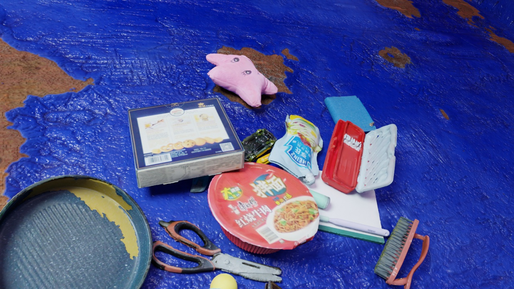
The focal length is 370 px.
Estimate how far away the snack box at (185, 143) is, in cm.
67.1
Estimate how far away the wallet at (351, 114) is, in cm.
95.7
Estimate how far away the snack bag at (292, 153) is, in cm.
79.2
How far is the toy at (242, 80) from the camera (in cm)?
88.0
